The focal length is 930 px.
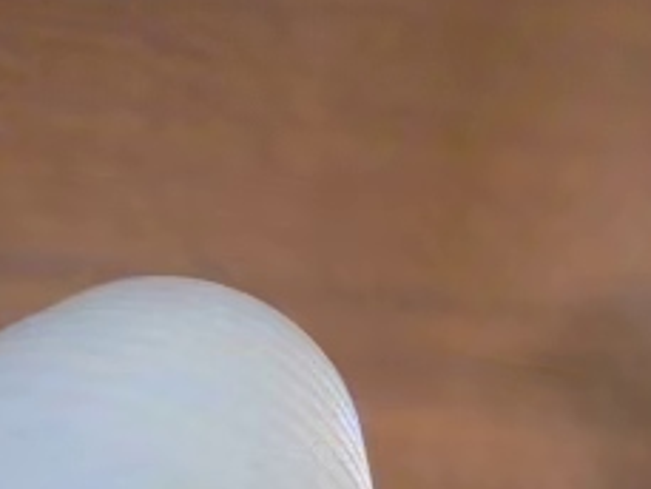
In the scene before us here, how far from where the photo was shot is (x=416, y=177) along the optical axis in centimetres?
36.1

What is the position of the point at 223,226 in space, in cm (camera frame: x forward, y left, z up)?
(36.9, 3.9, 0.7)

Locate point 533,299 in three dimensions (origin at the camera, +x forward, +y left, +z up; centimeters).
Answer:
(36.0, -8.3, -2.2)

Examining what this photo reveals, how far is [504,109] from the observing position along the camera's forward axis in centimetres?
35.7

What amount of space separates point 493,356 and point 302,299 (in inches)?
3.12

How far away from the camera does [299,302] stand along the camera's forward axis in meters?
0.369

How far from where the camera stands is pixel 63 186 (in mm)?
373

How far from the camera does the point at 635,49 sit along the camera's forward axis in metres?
0.351

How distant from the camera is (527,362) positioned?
1.189 ft

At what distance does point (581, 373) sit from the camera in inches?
14.20

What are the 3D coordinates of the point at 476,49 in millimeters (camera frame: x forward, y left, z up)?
(356, -58, 74)

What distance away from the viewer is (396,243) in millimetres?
364

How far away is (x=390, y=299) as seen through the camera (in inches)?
14.38

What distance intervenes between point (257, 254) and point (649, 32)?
6.84 inches

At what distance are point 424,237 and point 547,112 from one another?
6.7 cm

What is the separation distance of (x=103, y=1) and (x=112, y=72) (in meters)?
0.026
